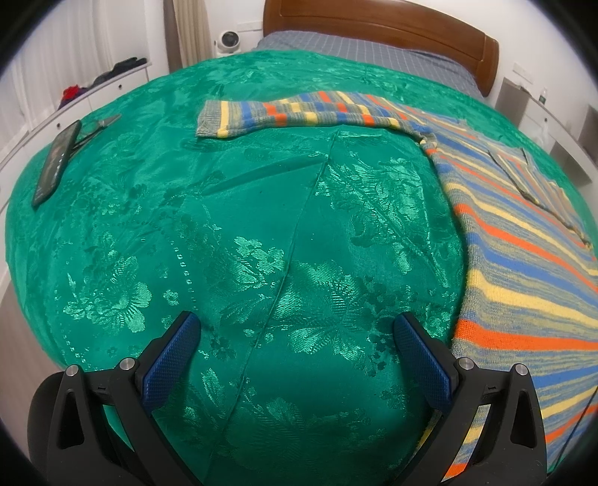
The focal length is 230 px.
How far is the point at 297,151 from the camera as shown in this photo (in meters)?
0.159

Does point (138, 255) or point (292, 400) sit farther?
point (138, 255)

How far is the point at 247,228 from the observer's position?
0.117 meters

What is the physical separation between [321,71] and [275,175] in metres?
0.459

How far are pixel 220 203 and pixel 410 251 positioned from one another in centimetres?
10.9

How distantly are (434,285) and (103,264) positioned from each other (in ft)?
0.594

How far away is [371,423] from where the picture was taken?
0.238 feet

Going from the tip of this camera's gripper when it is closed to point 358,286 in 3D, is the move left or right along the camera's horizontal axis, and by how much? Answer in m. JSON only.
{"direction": "right", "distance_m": 0.029}

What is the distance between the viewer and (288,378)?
83mm

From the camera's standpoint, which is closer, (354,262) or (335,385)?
(335,385)

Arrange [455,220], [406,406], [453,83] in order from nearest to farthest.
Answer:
[406,406], [455,220], [453,83]

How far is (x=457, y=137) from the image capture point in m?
0.229

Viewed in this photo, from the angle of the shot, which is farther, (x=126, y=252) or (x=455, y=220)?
(x=455, y=220)

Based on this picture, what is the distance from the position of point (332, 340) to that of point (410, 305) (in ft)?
0.132

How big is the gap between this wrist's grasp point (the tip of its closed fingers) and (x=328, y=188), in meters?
0.074

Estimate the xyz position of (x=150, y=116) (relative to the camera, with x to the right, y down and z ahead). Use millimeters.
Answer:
(-205, -186, 235)

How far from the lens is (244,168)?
148mm

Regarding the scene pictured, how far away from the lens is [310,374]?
83mm

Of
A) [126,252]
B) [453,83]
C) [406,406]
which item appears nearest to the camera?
[406,406]

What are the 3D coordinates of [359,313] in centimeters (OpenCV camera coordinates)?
(2.7, 2.8, 9.5)

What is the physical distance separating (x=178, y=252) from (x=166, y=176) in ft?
0.247

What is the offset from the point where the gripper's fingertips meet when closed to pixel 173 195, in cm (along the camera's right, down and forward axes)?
(-7.9, -6.9, 0.1)

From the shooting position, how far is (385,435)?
2.71 inches

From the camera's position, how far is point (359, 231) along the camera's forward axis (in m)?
0.118

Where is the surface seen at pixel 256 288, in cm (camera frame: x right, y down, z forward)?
(-1.8, 1.7, 10.0)

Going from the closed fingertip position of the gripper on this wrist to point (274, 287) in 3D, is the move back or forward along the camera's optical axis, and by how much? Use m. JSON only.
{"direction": "back", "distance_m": 0.030}
